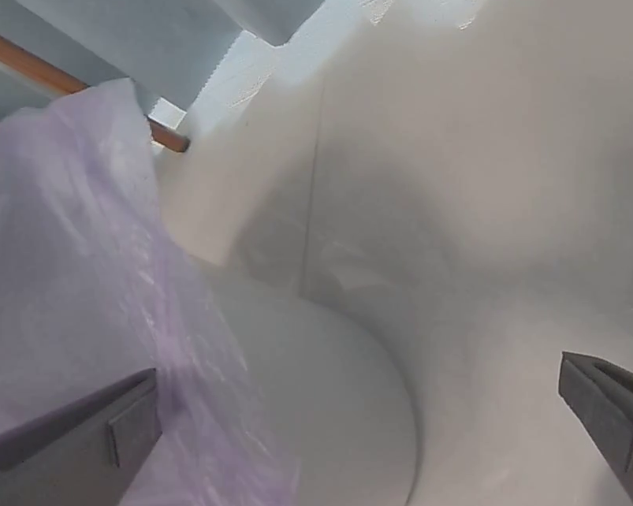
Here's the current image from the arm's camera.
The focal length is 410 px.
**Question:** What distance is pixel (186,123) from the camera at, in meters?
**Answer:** 0.557

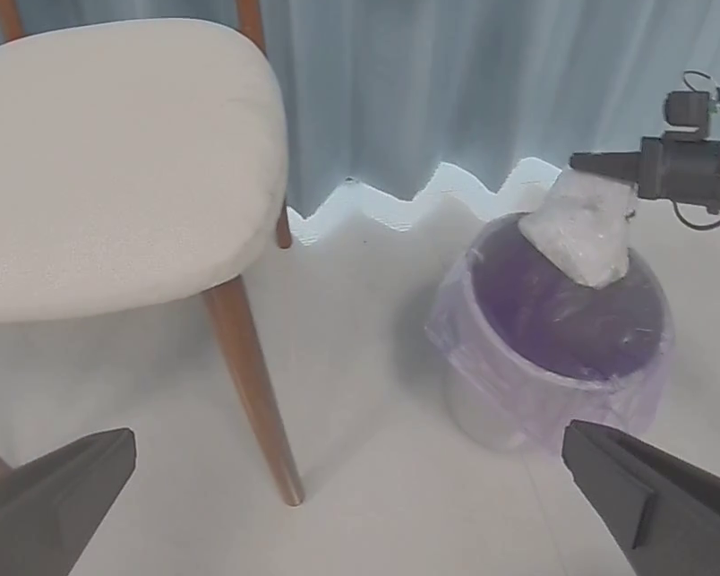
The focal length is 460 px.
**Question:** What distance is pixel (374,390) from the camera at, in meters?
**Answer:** 0.655

